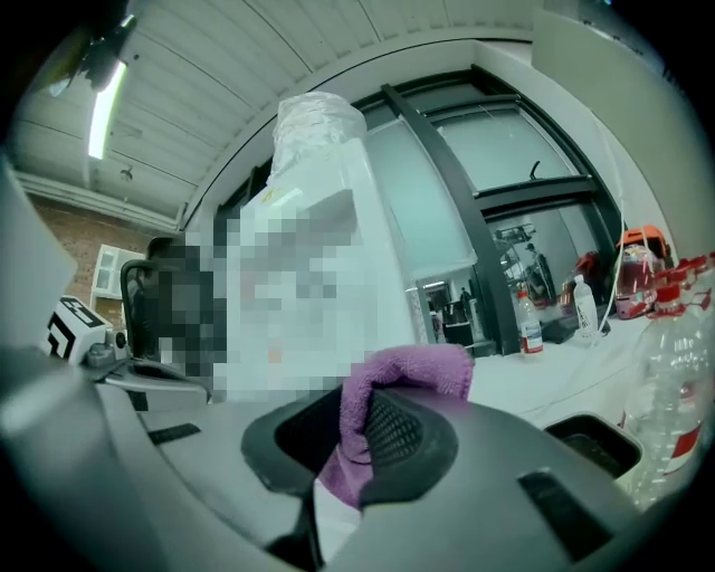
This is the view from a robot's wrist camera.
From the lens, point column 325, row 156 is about 18.8 cm away.
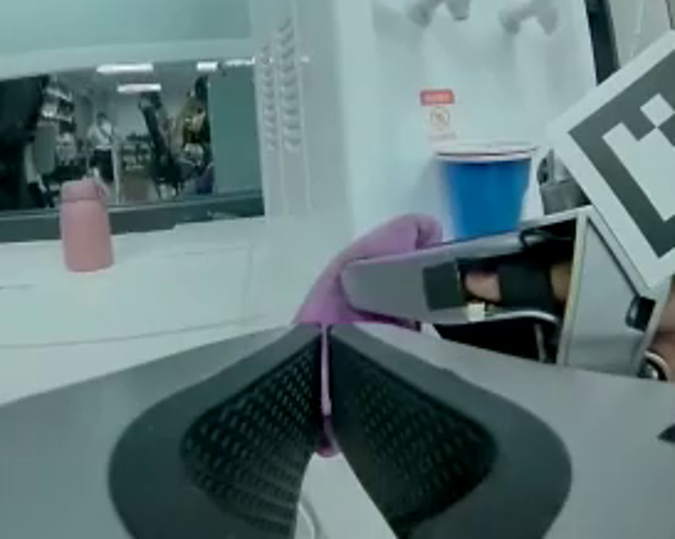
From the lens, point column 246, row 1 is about 71.0 cm away.
